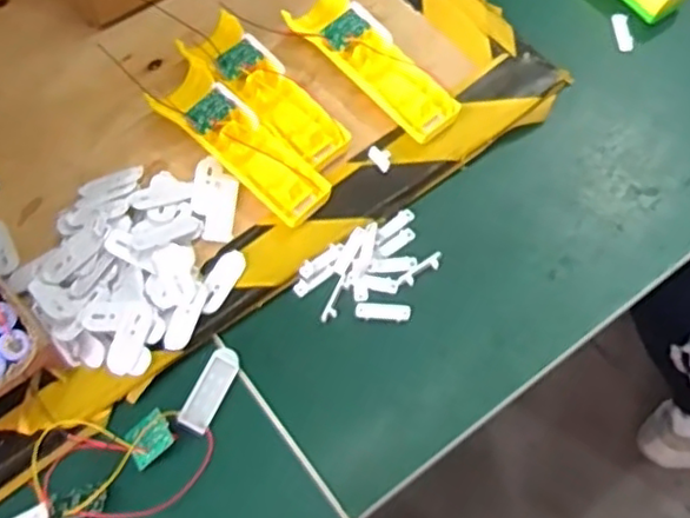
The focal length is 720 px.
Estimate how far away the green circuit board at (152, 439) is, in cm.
47.3
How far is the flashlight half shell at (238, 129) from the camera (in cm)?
54.3
